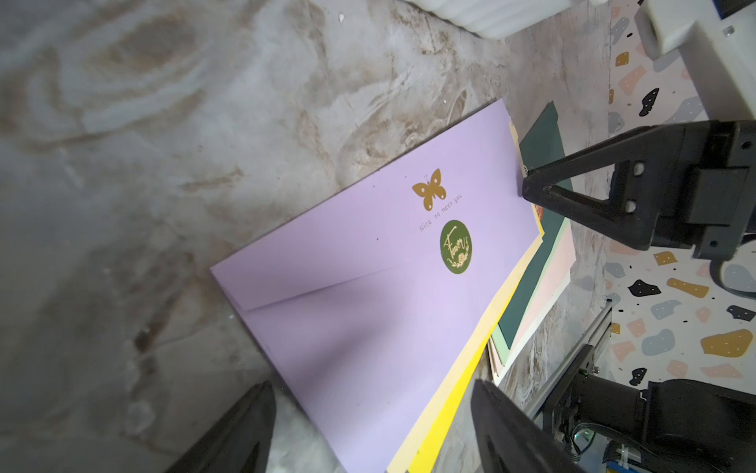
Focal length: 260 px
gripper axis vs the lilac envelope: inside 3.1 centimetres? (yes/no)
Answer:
Yes.
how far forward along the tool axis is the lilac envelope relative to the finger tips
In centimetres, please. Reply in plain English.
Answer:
3.3 centimetres forward.
